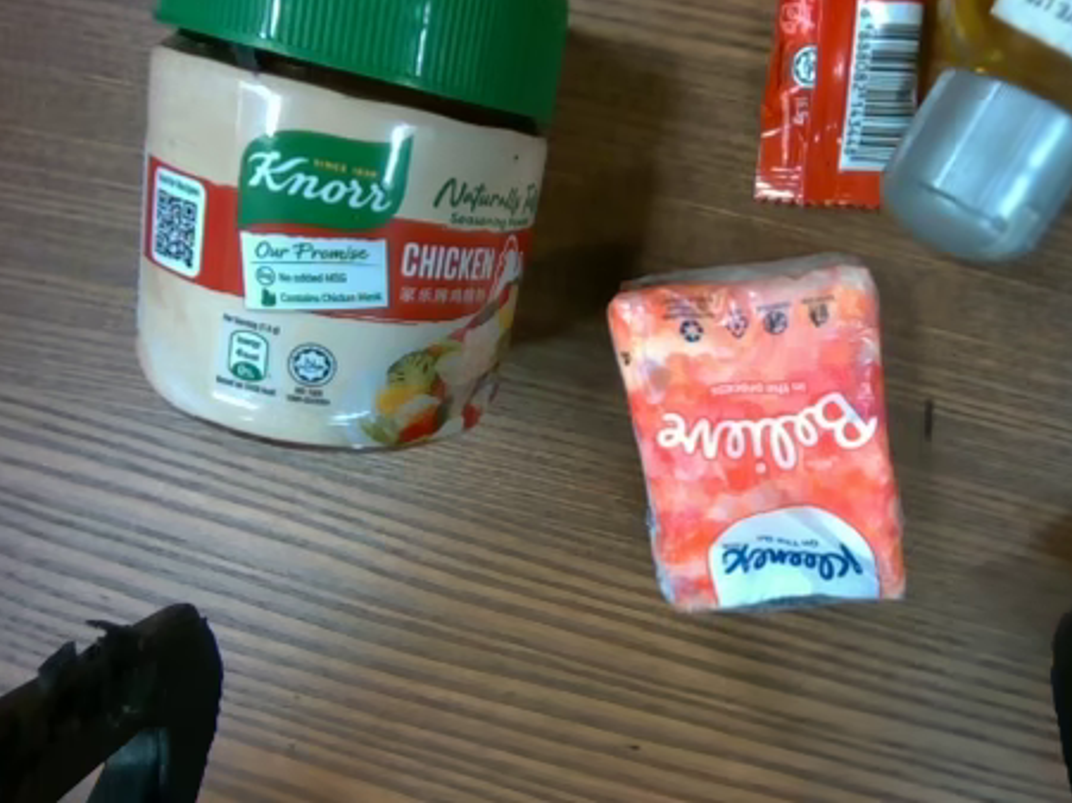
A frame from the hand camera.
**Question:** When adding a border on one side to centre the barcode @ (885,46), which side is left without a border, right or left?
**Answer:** left

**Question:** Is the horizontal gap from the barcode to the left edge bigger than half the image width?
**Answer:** yes

